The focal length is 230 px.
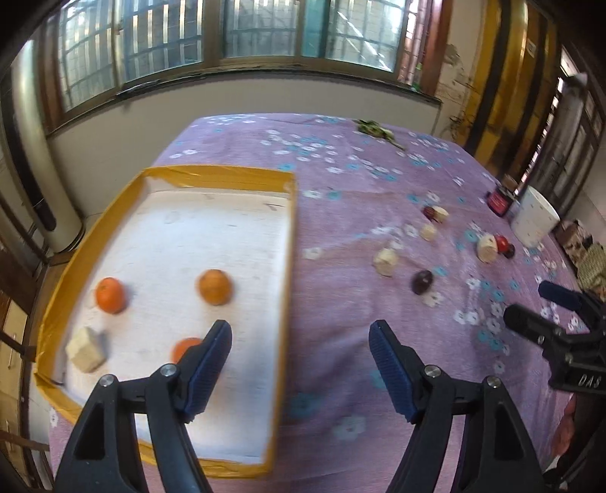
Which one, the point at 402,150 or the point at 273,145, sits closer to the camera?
the point at 273,145

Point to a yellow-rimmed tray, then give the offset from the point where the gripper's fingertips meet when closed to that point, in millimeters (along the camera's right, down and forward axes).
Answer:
[219, 173], offset (-105, -152, 152)

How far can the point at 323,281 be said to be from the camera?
228 millimetres

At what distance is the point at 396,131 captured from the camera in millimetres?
582

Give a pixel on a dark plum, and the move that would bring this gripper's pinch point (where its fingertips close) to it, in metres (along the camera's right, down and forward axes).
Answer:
(422, 283), offset (0.127, -0.012, 0.084)

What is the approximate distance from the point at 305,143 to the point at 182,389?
0.480 meters

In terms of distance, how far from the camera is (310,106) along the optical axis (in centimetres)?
105.9

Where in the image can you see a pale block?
(86,348)

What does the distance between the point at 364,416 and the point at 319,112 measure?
1.331 meters

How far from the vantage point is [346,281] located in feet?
0.752

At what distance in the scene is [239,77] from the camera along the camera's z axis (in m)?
0.888

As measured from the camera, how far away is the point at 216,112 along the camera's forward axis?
1020mm

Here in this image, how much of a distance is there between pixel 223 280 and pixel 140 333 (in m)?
0.095

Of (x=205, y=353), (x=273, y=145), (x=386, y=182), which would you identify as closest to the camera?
(x=205, y=353)

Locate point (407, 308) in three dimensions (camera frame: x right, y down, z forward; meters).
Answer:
(0.109, 0.048, 0.213)

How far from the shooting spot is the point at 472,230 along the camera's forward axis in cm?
31.0

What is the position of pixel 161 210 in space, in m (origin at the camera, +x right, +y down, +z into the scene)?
(-0.184, -0.068, 0.269)

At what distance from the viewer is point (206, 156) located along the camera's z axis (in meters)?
0.381

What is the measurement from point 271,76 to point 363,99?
0.514 metres

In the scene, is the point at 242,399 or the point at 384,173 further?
the point at 384,173
